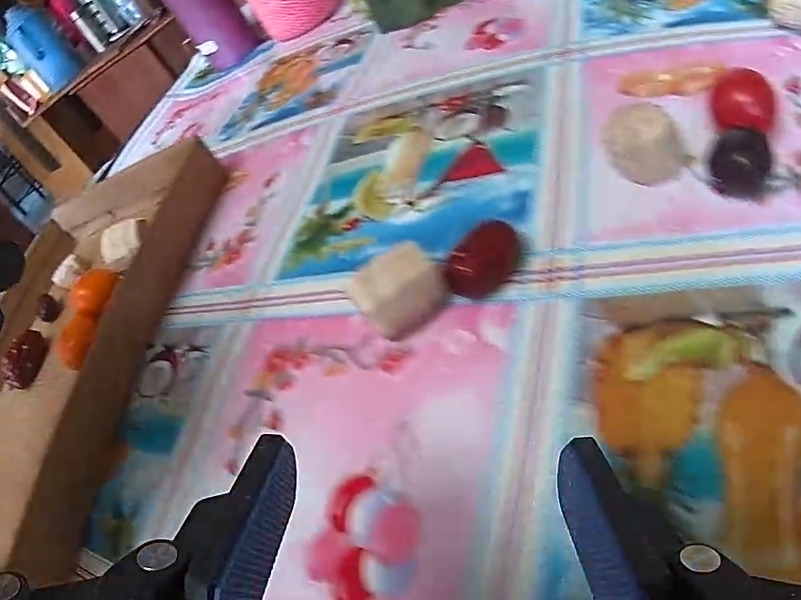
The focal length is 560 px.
Once the picture is rotated 180 degrees, which would have the larger top-origin y pixel value, the red fruit at (742, 99) or the red date? The red fruit.
If this photo were flipped vertically, which side of the red date would the dark fruit at (739, 158) appear on, left or right? Right.
Cropping in from just one edge, from which edge, top or bottom, would the red fruit at (742, 99) survive longer than the red date? Bottom.
Drawing a vertical divider line midway between the red fruit at (742, 99) and the pale cube at (398, 287), which side of it is the pale cube at (398, 287) on, right or left? Left.
In 'from the camera, the red date is on the ___ of the dark fruit at (739, 158)', which option is incorrect, right or left? Right.
Would turning the camera to the left make the red fruit at (742, 99) drift toward the edge of the frame? Yes.
